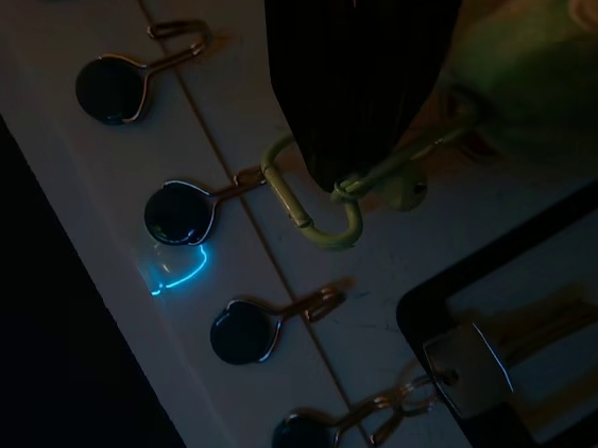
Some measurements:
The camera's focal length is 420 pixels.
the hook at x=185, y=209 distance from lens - 0.136m
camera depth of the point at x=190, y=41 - 0.139m
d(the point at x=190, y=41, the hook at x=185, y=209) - 0.055m
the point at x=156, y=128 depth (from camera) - 0.140m
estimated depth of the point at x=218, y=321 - 0.135m
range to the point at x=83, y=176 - 0.143m
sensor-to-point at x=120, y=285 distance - 0.142m
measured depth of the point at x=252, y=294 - 0.138m
